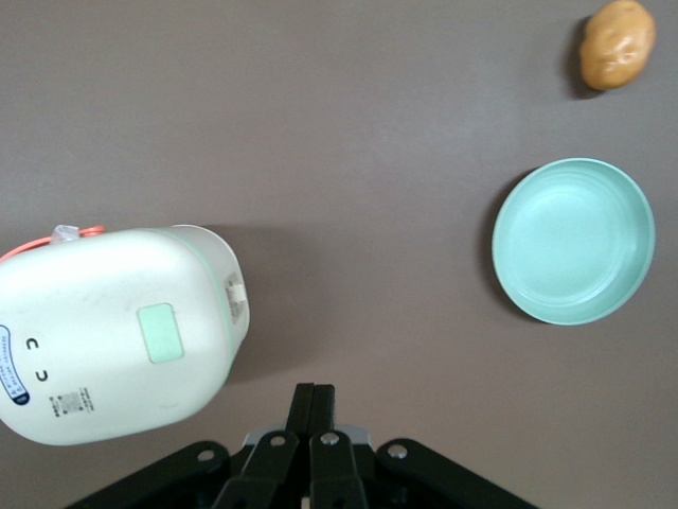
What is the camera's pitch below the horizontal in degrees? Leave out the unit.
82

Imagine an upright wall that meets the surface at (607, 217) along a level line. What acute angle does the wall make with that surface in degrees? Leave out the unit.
82

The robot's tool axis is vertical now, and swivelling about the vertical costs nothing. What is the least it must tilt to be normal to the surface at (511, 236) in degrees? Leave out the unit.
19

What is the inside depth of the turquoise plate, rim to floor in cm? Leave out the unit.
1.7

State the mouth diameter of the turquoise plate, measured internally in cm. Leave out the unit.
18.6

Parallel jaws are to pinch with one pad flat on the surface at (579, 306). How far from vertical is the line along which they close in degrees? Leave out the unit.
20

